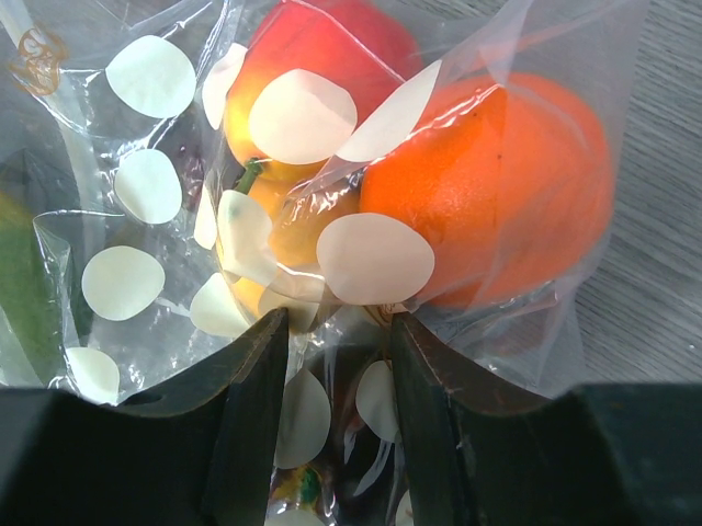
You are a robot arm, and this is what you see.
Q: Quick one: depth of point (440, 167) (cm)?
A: It's 10 centimeters away.
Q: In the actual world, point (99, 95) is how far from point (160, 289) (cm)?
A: It comes to 8 centimeters.
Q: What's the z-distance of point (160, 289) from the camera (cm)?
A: Close to 16 centimeters.
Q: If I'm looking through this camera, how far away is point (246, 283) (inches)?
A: It's about 5 inches away.
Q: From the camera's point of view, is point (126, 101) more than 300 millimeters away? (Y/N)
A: N
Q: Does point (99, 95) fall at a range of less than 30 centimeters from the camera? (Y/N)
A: Y
